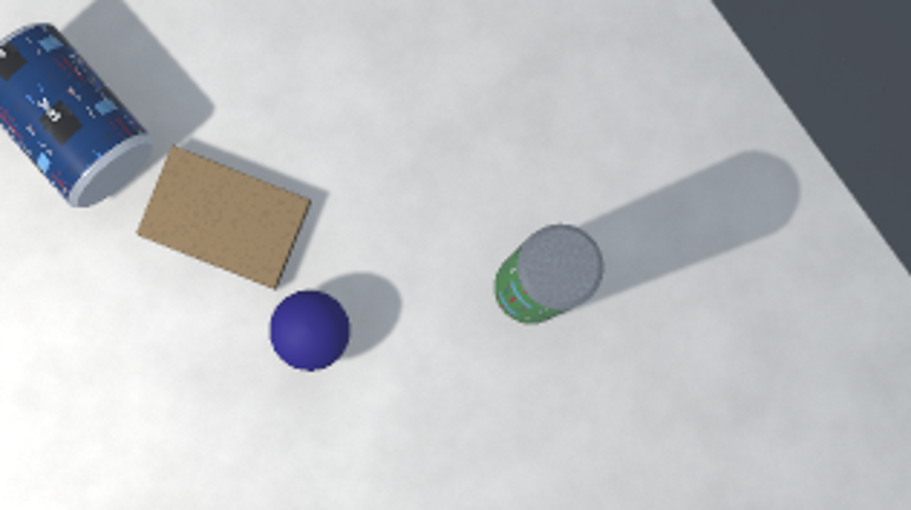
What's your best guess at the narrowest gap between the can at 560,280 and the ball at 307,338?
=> Approx. 11cm.
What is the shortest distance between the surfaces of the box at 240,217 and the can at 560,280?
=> Approx. 14cm.
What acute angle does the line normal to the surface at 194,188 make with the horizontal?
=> Approx. 90 deg.
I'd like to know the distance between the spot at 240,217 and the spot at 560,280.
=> Approx. 24cm.
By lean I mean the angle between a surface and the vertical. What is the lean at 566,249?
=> Approx. 89 deg.
